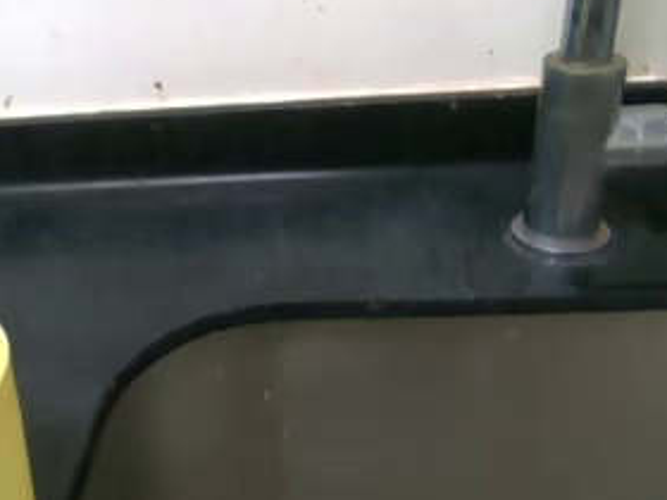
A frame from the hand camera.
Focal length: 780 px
How far is point (560, 220) located from point (384, 89), in mm? 144
distance from camera to point (32, 398), in mm? 308
Depth reading at point (110, 110), in mm? 478
How distant is point (177, 310) from point (484, 286), in mm? 142
